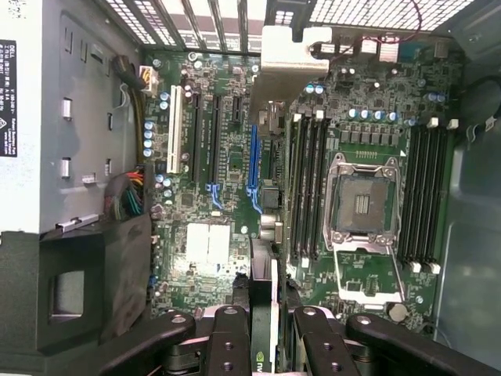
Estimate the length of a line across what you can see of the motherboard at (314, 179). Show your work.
Actual span ≈ 30.5 cm
Edges: (155, 169), (447, 188)
Span in the image = sqrt((447 - 155)^2 + (188 - 169)^2) = 293 px
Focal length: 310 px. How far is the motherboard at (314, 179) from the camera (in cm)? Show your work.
Depth = focal length * actual span / span in the image = 310 * 30.5 / 293 = 32.3 cm
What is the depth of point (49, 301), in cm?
18.8
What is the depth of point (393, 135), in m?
0.314
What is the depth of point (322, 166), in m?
0.317
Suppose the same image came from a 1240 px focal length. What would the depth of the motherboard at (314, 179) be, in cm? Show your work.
Depth = focal length * actual span / span in the image = 1240 * 30.5 / 293 = 129.1 cm
